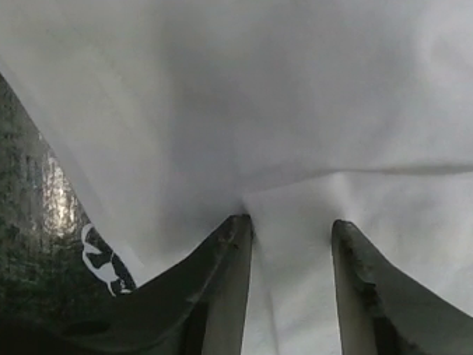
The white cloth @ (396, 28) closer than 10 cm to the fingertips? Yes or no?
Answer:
yes
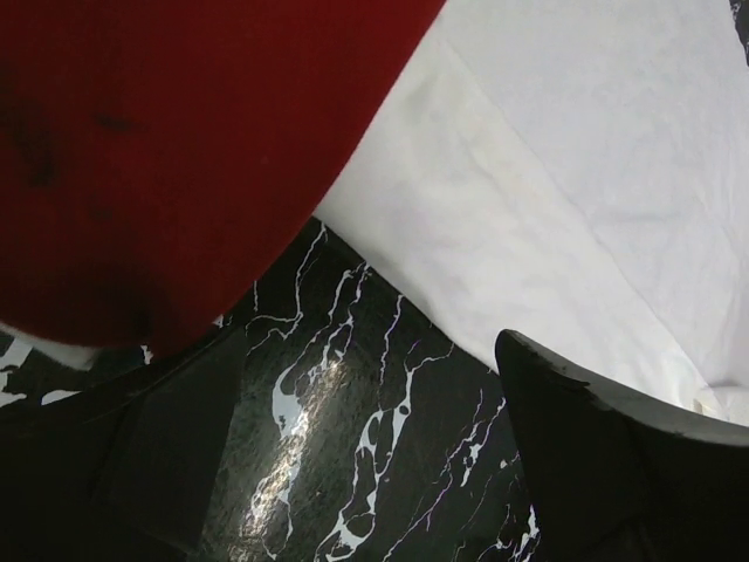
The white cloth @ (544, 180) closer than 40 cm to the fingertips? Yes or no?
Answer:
yes
